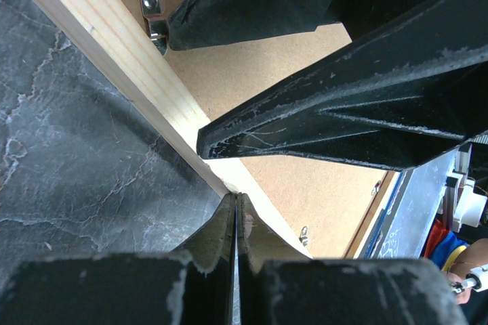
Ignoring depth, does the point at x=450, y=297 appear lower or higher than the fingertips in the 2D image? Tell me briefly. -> The point at x=450, y=297 is lower in the 2D image.
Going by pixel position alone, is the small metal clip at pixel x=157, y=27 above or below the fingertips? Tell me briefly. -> The small metal clip at pixel x=157, y=27 appears above the fingertips in the photo.
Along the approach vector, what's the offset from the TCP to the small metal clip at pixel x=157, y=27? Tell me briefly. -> Looks like 25 millimeters.
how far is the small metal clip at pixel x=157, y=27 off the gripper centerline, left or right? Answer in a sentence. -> It's 27 millimeters to the left.
